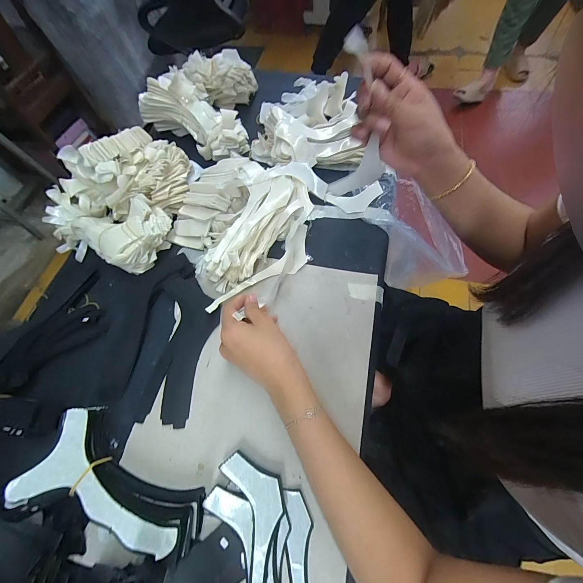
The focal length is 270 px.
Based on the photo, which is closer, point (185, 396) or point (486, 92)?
point (185, 396)

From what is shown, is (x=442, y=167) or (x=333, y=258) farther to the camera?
(x=333, y=258)

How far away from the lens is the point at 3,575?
0.249 meters

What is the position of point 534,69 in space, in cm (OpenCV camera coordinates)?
(147.2, -134.6, 165.8)

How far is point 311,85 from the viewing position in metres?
0.567

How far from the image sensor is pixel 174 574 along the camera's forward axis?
0.837 feet

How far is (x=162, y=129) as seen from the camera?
0.533 meters

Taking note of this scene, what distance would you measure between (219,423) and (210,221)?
28.4cm

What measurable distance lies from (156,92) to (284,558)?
2.271ft

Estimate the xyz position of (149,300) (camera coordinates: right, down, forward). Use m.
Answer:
(-0.208, 0.013, 0.403)

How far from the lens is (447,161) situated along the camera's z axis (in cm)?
30.4

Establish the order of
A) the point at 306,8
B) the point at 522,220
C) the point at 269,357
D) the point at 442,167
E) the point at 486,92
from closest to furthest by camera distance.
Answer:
the point at 269,357
the point at 442,167
the point at 522,220
the point at 486,92
the point at 306,8

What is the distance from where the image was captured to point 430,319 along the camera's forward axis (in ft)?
1.651

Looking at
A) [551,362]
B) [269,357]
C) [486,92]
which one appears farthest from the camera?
[486,92]

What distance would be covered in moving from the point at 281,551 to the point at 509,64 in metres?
2.456

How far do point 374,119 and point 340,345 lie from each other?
261 millimetres

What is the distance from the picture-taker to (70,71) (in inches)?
48.75

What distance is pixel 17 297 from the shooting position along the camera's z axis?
1.350 metres

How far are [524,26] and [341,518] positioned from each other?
2253 mm

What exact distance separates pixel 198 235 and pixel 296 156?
0.205 meters

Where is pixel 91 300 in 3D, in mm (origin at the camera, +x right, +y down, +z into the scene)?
(-302, 13, 413)

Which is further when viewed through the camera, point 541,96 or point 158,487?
point 541,96

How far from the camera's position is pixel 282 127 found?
43.1cm
